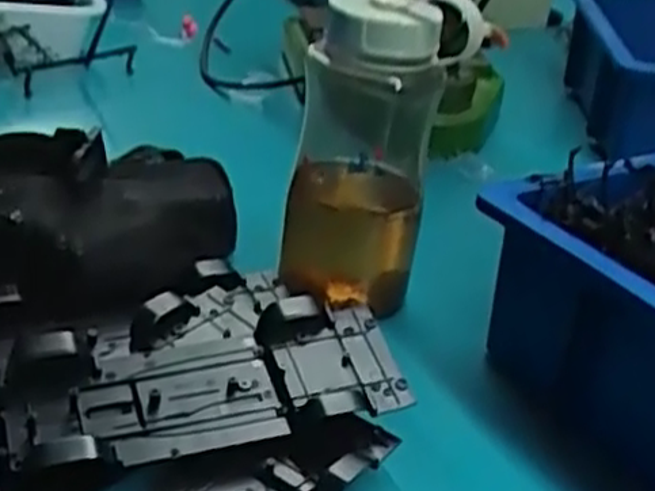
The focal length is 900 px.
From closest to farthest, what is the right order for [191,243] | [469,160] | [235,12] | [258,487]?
[258,487], [191,243], [469,160], [235,12]

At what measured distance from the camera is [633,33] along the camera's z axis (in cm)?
115.6

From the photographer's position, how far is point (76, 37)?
0.908 m

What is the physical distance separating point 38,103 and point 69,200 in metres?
0.336

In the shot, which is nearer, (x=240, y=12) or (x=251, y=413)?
(x=251, y=413)

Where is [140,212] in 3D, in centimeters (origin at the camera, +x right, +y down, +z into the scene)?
(-11.6, -2.1, 56.0)

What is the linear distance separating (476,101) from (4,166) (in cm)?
48.0

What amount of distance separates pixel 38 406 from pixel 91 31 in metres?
0.578

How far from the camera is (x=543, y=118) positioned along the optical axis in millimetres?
1020

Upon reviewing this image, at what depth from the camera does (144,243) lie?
536mm

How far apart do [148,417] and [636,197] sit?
31.1cm

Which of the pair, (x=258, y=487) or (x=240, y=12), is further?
(x=240, y=12)

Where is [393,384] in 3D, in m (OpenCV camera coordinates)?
(0.035, 0.073, 0.465)

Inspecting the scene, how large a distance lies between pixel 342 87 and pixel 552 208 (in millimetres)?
148

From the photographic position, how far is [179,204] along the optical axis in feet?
1.940

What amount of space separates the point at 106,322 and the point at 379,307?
0.193 m

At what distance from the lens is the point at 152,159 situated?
24.54 inches

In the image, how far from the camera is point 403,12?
0.520 m

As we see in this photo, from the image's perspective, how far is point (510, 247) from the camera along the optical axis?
54.9 centimetres

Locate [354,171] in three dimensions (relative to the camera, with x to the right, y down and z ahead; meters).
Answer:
(0.019, -0.052, 0.628)

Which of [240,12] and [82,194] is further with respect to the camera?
[240,12]

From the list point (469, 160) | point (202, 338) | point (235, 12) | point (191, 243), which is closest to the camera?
point (202, 338)

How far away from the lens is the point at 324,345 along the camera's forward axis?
484 mm
